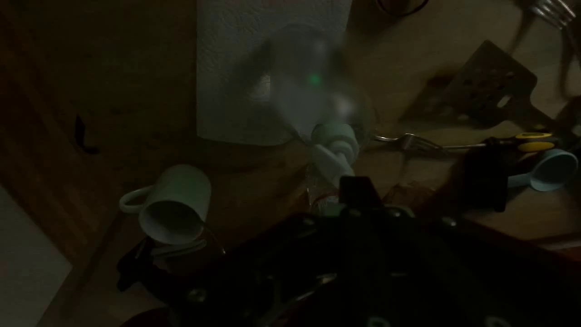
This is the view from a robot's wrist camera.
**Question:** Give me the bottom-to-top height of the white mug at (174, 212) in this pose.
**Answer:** 9.9 centimetres

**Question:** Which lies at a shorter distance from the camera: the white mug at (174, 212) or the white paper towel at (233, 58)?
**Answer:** The white paper towel

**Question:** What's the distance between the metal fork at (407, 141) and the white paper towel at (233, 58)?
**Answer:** 27.6 centimetres

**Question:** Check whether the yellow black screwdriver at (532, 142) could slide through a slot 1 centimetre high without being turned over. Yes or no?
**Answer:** No

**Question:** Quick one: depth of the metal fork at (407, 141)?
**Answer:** 49.5 centimetres

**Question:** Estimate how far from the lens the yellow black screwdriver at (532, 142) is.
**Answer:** 48.5 centimetres

